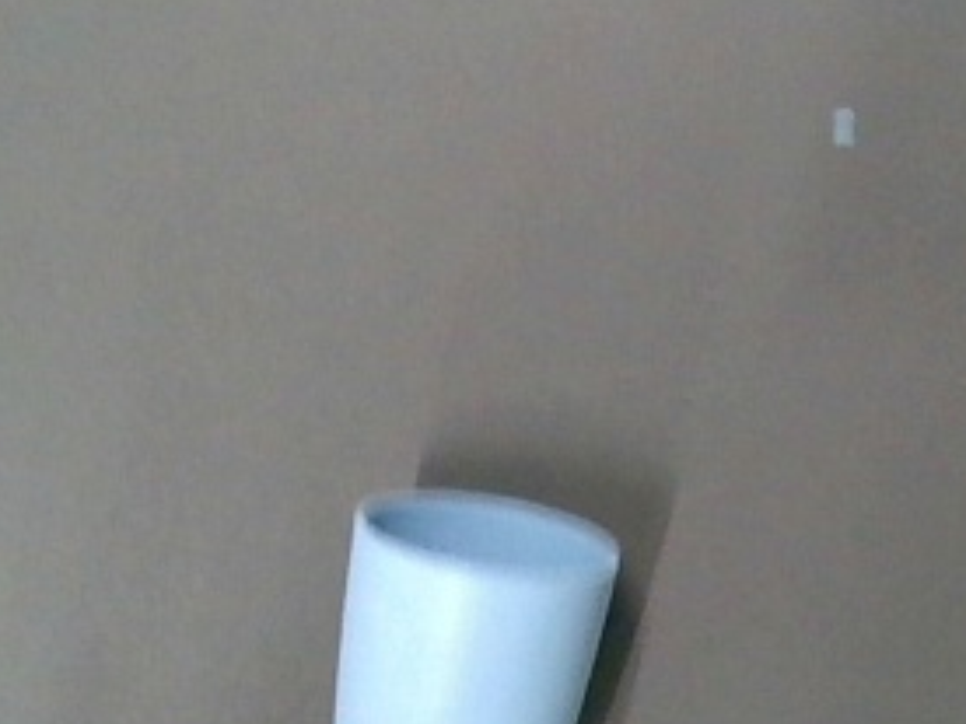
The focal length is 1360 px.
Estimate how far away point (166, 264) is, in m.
0.431
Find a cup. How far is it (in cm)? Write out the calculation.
Location: (460, 694)
Endpoints: (337, 688), (583, 720)
Span in pixels = sqrt((583 - 337)^2 + (720 - 688)^2) = 248 px
True span ≈ 7.3 cm
Depth = focal length * true span / span in pixels = 1360 * 7.3 / 248 = 40.0 cm
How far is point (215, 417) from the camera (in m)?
0.432
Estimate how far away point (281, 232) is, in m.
0.434
